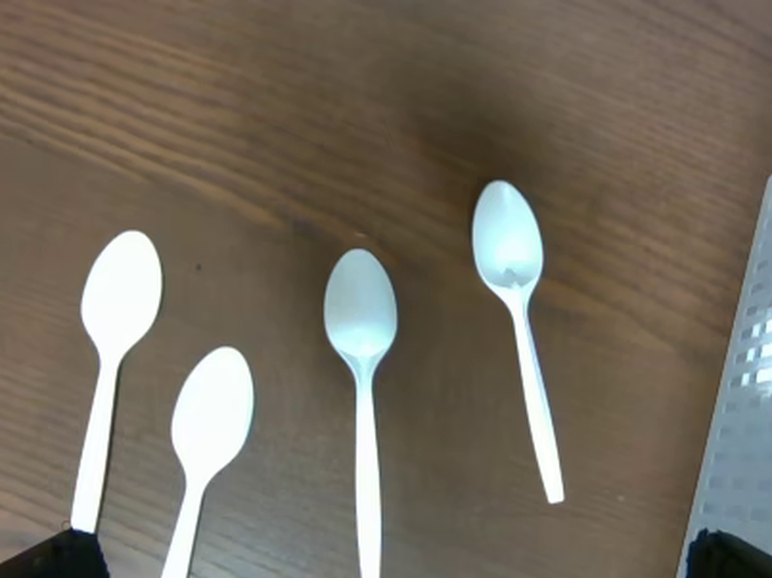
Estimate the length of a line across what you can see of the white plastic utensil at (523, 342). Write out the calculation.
Real size ≈ 17.0 cm
Endpoints: (497, 183), (550, 502)
Size in pixels = √((550 - 497)² + (502 - 183)²) = 323 px
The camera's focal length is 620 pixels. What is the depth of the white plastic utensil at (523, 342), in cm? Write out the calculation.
Distance from the camera = focal length · real size / size in pixels = 620 · 17.0 / 323 = 32.6 cm
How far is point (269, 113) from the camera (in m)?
0.339
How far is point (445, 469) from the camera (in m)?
0.315
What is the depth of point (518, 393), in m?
0.326
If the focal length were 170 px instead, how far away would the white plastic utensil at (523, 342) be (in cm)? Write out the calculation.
Distance from the camera = focal length · real size / size in pixels = 170 · 17.0 / 323 = 8.9 cm
